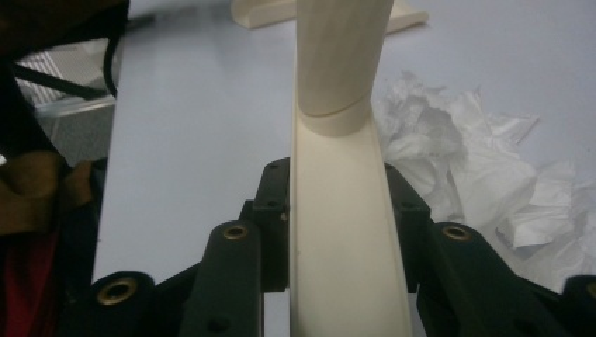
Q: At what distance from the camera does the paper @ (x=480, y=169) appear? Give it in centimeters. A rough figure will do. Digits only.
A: 16
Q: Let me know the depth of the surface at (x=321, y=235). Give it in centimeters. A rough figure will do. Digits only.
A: 8
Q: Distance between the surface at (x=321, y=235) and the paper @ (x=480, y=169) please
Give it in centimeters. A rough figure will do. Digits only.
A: 12
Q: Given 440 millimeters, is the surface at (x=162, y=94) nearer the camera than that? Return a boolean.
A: True
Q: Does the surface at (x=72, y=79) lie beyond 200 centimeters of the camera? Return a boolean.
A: False
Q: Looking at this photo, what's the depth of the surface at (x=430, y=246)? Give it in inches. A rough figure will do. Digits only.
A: 3
